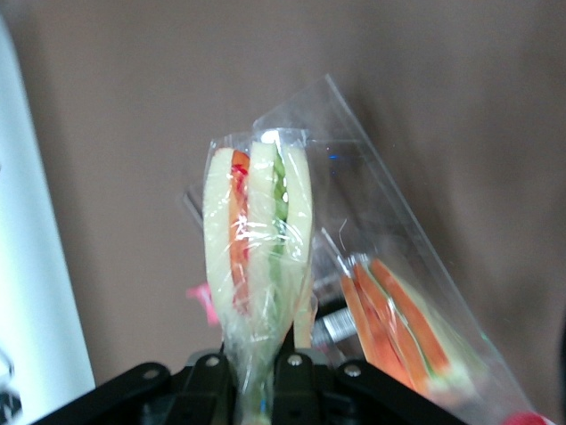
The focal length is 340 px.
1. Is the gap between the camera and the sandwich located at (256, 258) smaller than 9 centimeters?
No
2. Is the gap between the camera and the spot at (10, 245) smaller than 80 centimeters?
Yes
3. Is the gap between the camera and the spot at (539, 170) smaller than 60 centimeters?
Yes
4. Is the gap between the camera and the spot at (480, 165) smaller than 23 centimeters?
No
